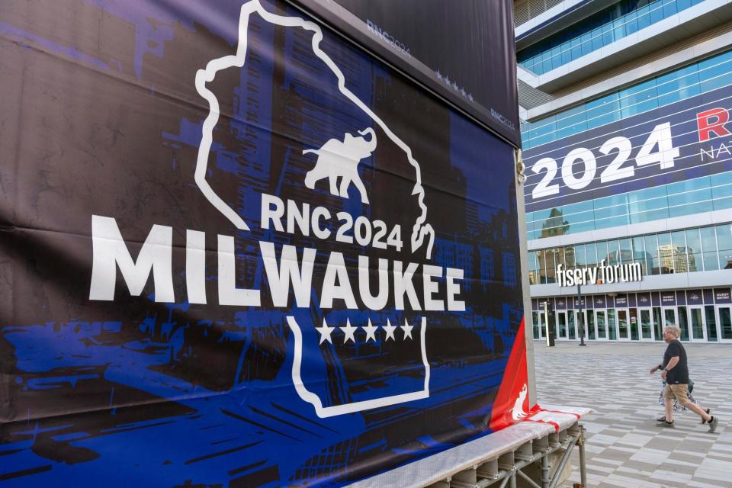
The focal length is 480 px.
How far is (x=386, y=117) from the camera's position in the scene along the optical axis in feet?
10.7

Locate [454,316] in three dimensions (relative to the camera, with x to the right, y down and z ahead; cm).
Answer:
(70, 57, 375)

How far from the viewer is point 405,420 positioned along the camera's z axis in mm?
3098

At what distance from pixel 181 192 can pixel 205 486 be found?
1.24 m

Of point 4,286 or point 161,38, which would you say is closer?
point 4,286

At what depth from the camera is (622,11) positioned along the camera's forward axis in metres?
30.9

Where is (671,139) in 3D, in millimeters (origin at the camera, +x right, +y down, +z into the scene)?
(18394, -6269, 28766)

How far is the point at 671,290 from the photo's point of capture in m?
28.5

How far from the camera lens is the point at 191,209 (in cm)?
207

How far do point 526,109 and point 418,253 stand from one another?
122 feet

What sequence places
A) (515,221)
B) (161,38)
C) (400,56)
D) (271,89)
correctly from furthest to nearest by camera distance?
(515,221)
(400,56)
(271,89)
(161,38)

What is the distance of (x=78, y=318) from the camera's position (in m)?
1.68

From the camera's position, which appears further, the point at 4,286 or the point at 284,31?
the point at 284,31

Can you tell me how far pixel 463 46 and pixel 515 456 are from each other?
11.6 ft

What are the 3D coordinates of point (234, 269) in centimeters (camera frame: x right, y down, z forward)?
(-61, 12, 221)

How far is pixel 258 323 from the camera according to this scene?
7.45 feet

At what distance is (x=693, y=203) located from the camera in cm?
2734

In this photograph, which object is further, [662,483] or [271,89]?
[662,483]

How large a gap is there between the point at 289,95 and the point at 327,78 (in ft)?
1.19

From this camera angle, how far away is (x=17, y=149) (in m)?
1.59

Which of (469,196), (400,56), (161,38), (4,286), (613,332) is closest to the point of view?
(4,286)

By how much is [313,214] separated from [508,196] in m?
2.80

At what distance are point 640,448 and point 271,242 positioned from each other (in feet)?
21.3
